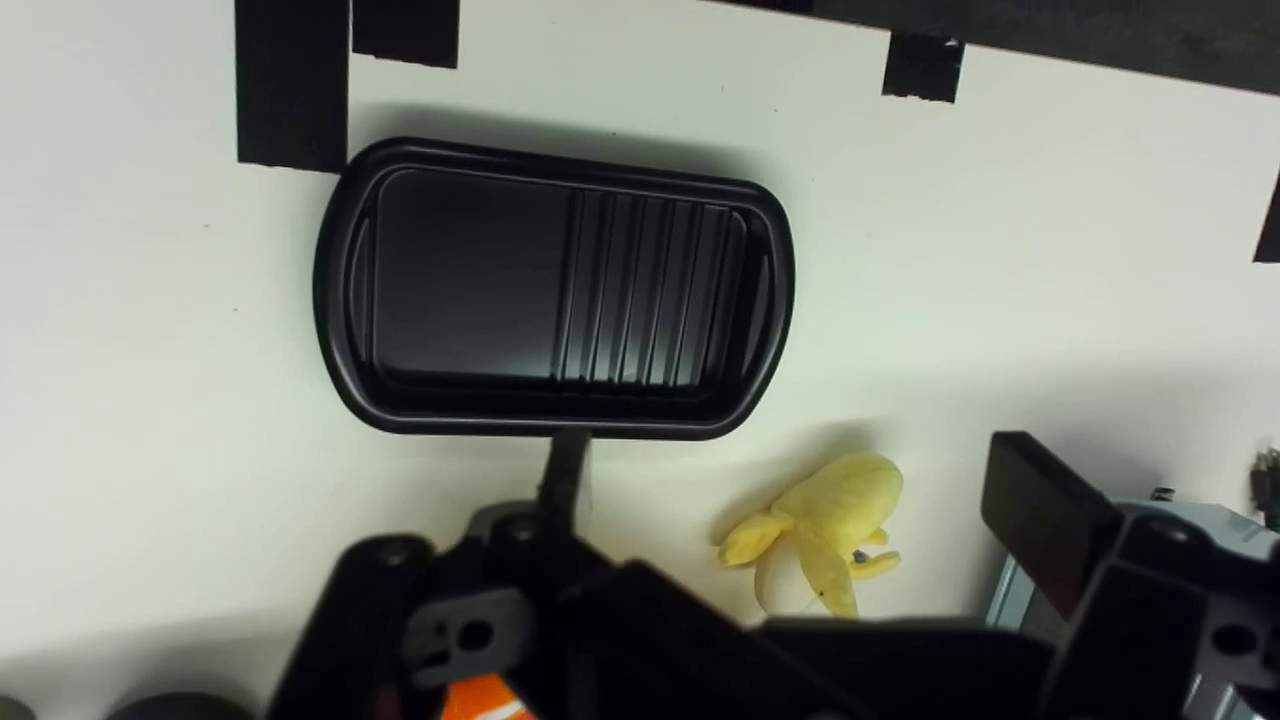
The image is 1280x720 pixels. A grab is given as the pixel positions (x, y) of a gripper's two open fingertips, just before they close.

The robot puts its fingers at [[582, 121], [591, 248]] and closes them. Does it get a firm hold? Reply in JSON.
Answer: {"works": true}

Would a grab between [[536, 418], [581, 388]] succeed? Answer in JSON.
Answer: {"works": false, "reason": "too_narrow"}

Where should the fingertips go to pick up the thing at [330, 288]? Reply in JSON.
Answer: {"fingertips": [[556, 428], [562, 378]]}

